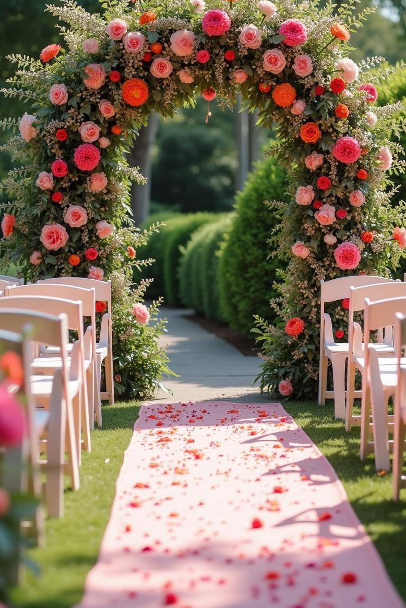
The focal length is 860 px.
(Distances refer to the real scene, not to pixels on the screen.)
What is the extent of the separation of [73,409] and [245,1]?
430 cm

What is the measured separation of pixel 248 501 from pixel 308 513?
14.2 inches

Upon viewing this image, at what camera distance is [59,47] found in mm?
8006

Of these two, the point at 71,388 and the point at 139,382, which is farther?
the point at 139,382

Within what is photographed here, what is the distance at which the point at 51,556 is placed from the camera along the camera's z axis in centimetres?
380

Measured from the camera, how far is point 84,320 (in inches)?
319

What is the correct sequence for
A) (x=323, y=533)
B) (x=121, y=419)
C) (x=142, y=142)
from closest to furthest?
(x=323, y=533), (x=121, y=419), (x=142, y=142)

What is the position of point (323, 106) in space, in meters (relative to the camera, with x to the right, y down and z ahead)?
(1.08, -1.77, 7.68)

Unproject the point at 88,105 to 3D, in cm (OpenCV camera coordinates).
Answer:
(-104, -182, 783)

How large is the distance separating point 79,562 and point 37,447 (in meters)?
0.67

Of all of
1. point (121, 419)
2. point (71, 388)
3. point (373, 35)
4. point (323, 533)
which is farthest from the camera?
point (373, 35)

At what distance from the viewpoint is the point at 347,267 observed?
7736 millimetres

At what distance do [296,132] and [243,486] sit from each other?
4.04m

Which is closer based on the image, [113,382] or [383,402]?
[383,402]

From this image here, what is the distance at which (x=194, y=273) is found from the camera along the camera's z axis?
16335 millimetres

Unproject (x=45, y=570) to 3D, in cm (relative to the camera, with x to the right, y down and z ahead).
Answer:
(-66, 112, 362)

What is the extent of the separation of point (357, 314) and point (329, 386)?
81cm

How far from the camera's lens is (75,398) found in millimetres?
5511

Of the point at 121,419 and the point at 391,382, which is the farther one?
the point at 121,419

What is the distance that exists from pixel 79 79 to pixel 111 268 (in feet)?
5.85

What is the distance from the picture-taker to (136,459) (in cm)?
558

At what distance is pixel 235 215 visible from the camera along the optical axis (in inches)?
491

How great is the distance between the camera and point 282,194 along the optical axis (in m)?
11.3
